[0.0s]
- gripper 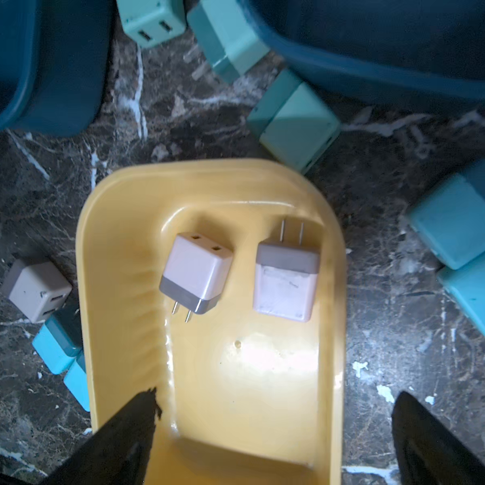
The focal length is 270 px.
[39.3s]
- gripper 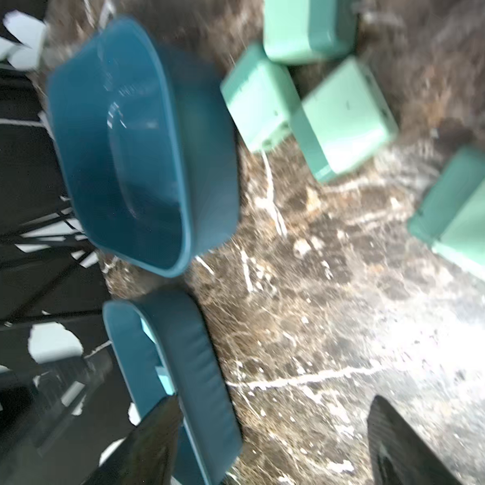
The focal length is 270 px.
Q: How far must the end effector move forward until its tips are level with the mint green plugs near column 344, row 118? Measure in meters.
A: 0.088
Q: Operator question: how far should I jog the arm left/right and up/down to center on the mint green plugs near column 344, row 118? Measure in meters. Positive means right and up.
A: 0.036, 0.081
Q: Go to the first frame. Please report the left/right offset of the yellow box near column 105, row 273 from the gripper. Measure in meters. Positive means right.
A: -0.118
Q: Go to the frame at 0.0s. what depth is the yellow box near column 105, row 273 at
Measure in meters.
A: 0.192
